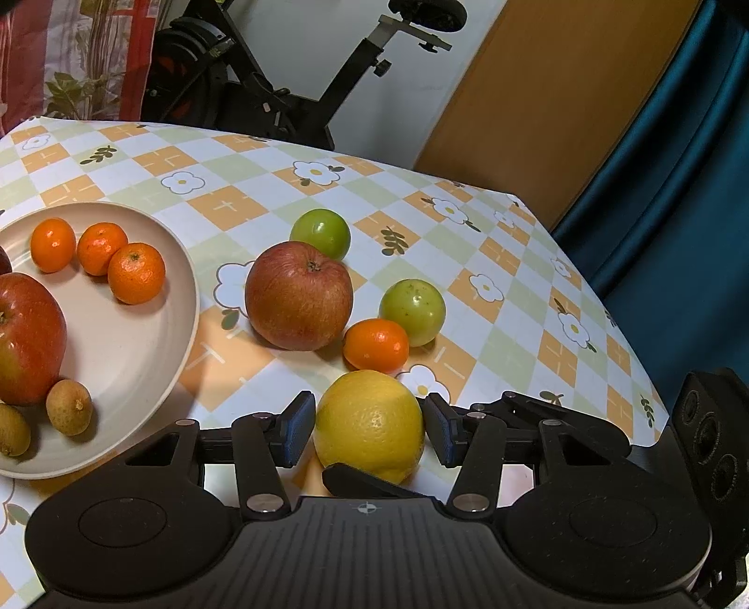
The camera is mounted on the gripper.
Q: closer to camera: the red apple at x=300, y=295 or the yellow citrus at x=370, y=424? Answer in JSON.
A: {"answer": "yellow citrus"}
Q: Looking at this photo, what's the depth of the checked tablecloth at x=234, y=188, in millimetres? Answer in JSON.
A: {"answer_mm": 302}
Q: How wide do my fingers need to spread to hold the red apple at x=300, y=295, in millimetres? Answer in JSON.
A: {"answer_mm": 63}
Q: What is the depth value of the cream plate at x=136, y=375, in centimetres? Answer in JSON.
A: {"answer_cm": 15.7}
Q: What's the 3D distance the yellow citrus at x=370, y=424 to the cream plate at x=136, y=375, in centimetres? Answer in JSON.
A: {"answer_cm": 12.8}
